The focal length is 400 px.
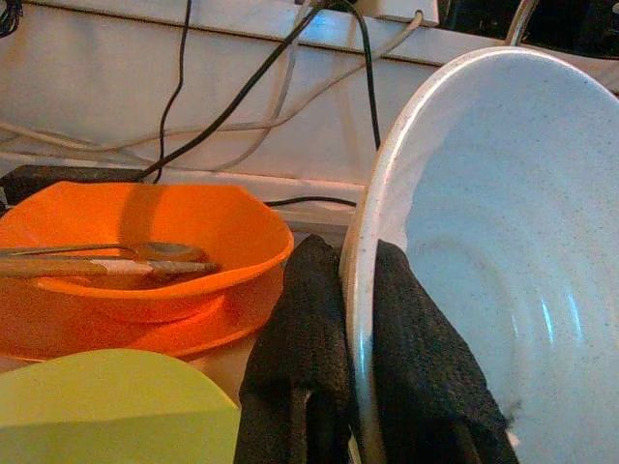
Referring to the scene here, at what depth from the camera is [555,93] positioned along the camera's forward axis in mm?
119

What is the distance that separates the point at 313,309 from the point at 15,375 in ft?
0.686

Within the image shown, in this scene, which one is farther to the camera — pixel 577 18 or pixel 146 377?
pixel 577 18

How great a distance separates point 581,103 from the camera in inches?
4.79

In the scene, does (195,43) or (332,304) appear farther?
(195,43)

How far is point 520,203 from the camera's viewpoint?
0.149m

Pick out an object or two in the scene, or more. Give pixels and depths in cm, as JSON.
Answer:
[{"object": "orange bowl", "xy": [145, 221], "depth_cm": 33.9}]

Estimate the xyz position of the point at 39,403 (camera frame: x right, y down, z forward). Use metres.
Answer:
(-0.132, 0.083, 0.192)

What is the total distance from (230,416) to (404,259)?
15.3cm

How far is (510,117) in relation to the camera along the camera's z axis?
125 millimetres

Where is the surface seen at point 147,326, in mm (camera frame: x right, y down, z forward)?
(-104, 59, 252)

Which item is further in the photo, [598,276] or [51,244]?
[51,244]

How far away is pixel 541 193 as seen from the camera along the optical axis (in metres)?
0.148

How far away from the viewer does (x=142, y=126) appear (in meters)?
0.461

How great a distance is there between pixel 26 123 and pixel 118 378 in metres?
0.395

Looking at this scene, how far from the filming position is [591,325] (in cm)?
15.0

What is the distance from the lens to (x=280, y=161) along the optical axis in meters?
0.506
